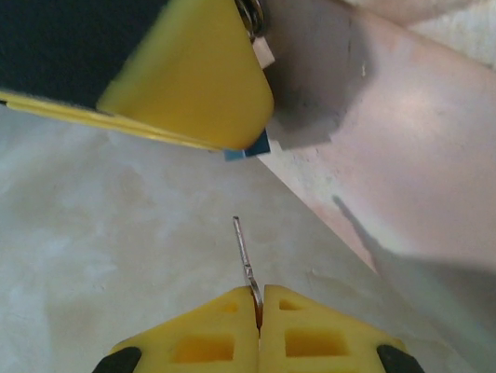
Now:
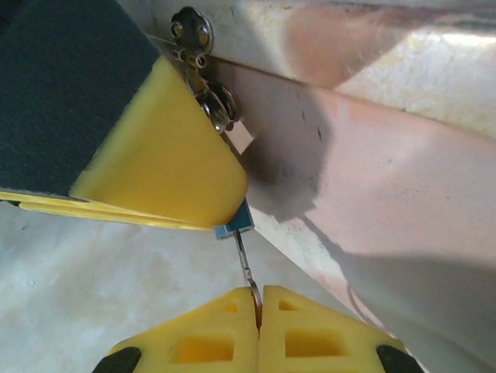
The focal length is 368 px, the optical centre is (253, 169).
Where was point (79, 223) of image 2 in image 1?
[36, 127]
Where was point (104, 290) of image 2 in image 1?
[67, 200]
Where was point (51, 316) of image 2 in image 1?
[6, 224]
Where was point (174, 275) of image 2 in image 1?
[147, 190]
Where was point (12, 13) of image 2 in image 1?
out of view
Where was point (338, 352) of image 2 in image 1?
on the gripper
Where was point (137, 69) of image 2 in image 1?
moved
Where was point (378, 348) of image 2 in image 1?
on the gripper
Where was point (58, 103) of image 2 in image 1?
moved
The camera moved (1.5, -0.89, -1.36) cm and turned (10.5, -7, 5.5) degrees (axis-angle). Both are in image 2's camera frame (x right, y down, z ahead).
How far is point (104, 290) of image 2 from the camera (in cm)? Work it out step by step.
In image 1: (67, 200)
Lens distortion: small
Without the rotation = (67, 200) rotated by (-10.5, 7, -5.5) degrees = (122, 282)
Disparity in x = 122 - 104 = 18 px
Pixels from centre = 122 - 253 = -131 px
Depth = (focal length * move right - pixels from centre * move ahead) / disparity = (368 * 1.5 - (-131) * (-1.36)) / 18 = (552 - 178.16) / 18 = 373.84 / 18 = 20.8 cm
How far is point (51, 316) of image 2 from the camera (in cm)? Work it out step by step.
In image 1: (6, 224)
Lens distortion: small
Without the rotation = (6, 224) rotated by (-10.5, 7, -5.5) degrees = (66, 310)
Disparity in x = 66 - 51 = 15 px
Pixels from centre = 66 - 253 = -187 px
Depth = (focal length * move right - pixels from centre * move ahead) / disparity = (368 * 1.5 - (-187) * (-1.36)) / 15 = (552 - 254.32) / 15 = 297.68 / 15 = 19.8 cm
